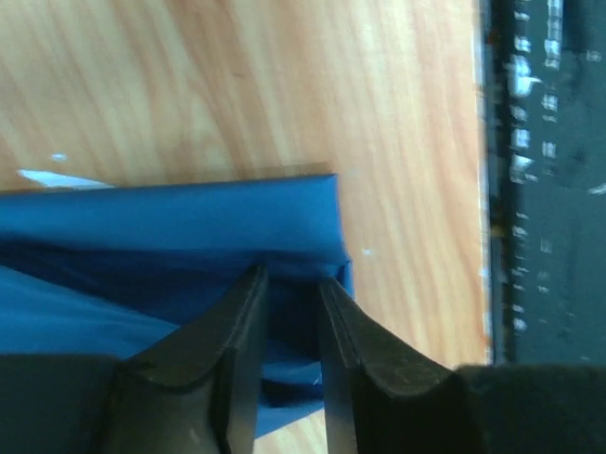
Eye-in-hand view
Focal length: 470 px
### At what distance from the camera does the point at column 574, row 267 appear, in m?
approximately 0.164 metres

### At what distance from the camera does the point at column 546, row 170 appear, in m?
approximately 0.140 metres

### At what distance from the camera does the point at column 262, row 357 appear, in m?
approximately 0.137 metres

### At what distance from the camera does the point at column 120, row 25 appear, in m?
approximately 0.106 metres

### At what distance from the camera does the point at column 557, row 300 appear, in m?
approximately 0.173 metres

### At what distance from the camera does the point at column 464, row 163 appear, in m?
approximately 0.136 metres

